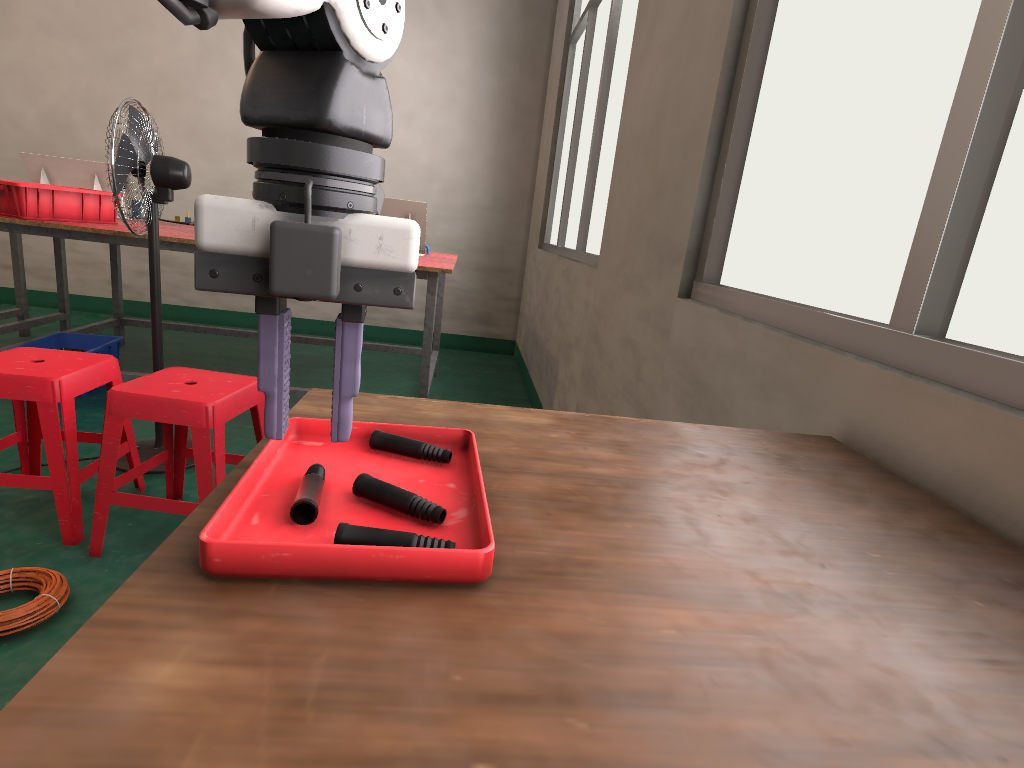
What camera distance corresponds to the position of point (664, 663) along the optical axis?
273mm

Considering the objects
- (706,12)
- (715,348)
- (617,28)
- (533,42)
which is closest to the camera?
(715,348)

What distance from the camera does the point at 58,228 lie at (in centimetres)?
224.4

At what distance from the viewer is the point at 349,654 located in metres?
0.254

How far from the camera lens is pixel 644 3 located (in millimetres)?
1725

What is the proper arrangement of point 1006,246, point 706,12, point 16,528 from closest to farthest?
point 1006,246 < point 706,12 < point 16,528

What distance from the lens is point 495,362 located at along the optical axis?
426.4 cm

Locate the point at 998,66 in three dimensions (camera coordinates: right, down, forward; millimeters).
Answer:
(465, -303, 558)

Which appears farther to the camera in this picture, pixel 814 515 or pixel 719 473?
pixel 719 473

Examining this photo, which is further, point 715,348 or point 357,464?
point 715,348

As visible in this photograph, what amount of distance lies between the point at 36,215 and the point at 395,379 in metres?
1.798

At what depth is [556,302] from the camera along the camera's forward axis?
2794mm

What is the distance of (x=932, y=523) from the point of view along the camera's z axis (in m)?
0.468

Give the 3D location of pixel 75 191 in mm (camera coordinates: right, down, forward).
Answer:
(-1771, -781, 2368)

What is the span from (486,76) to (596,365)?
9.920ft

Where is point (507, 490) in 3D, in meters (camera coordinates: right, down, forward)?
(-0.003, 0.079, 0.433)

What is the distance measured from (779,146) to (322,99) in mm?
965

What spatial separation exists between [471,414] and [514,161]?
12.978ft

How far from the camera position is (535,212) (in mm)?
4066

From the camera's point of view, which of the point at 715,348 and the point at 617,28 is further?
the point at 617,28

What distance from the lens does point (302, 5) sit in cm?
24.7

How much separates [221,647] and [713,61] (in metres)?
1.295

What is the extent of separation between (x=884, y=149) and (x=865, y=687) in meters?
0.725
